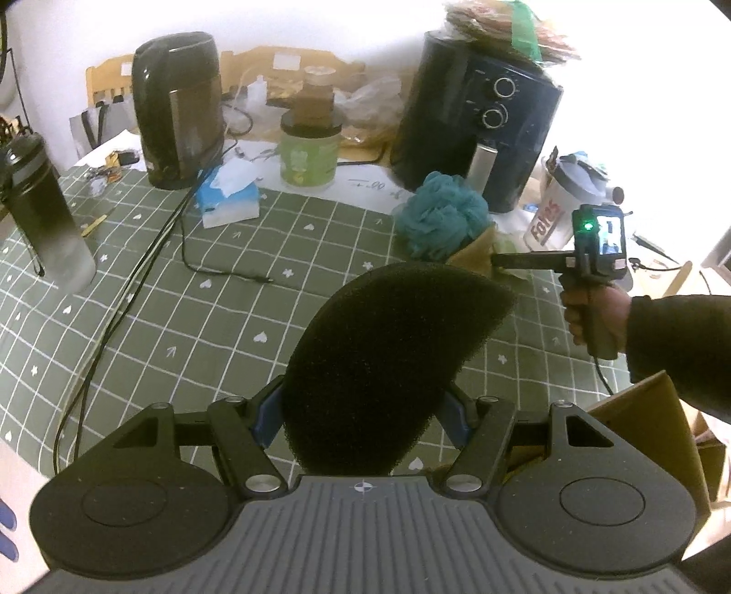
Q: how far between the kettle at pixel (178, 110) and point (488, 72)
Use cm. Reply in plain English.
A: About 44.2 centimeters, straight-line.
Q: I need to know: is the pouf at pixel (442, 220) over 60 centimeters from the camera?
A: no
Q: the depth at the green checked tablecloth at pixel (219, 310), in cm? Reply in plain English.
A: Depth: 36.3 centimeters.
Q: The pouf at pixel (442, 220) and the black foam sponge at pixel (388, 360): distance, in cm? Reply in plain English.
A: That's roughly 32.2 centimeters.
Q: please estimate depth for the black foam sponge at pixel (388, 360)
Use cm. Reply in plain English.
A: The black foam sponge at pixel (388, 360) sits about 11.9 centimeters away.
Q: Need depth of the kettle at pixel (178, 110) from the camera. Use cm. Reply in plain English.
A: About 38.7 centimeters.
Q: Length of the straight line joining point (302, 284) and the green checked tablecloth at pixel (219, 310), in cm? Reply in plain English.
A: I get 10.4 centimeters.
Q: At what distance from the camera does point (488, 72) appear, in cm? Reply in plain English.
A: Maybe 36.1 centimeters.
